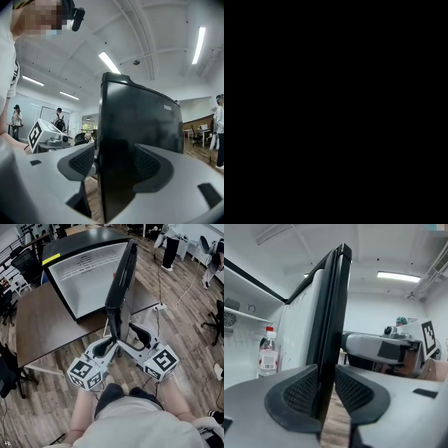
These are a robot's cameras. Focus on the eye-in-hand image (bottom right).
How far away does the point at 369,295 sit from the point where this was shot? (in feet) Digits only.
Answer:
11.7
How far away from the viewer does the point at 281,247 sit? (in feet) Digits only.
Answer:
5.5
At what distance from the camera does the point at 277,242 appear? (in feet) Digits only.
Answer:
4.9
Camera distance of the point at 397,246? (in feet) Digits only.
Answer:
4.8
